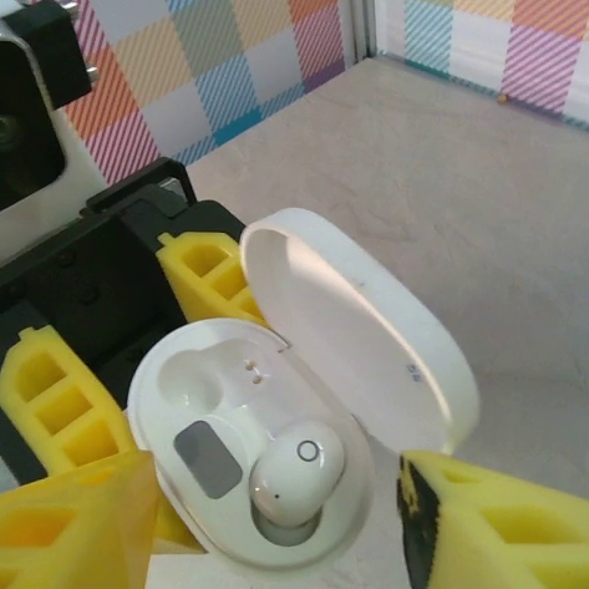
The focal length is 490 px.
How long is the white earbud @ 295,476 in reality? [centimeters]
Approximately 2.1 centimeters.
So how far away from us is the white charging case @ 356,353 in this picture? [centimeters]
Approximately 10.4 centimeters.
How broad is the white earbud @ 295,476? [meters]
Approximately 0.014 meters.
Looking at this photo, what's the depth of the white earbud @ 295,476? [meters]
Approximately 0.092 meters.
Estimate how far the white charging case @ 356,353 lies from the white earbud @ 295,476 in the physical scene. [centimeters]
Approximately 2.8 centimeters.
